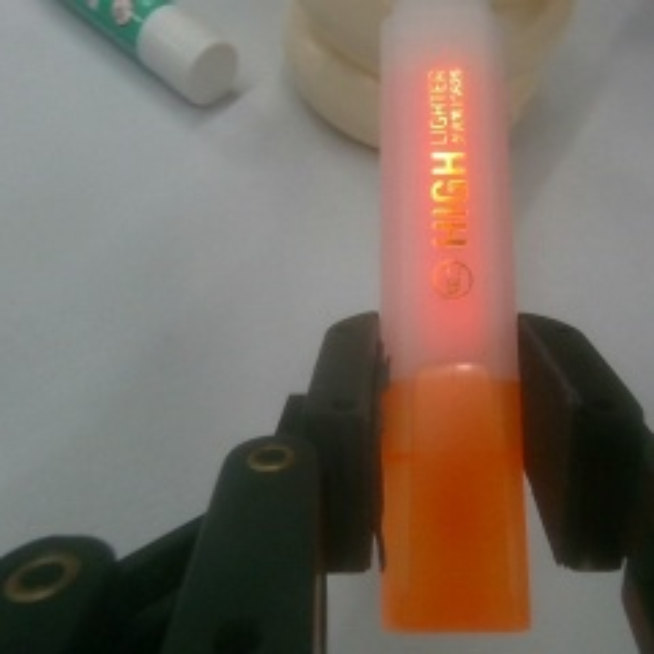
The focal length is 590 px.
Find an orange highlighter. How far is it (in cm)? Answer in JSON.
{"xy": [453, 584], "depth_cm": 7.7}
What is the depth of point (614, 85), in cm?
28.0
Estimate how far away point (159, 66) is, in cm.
21.1
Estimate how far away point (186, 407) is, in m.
0.171
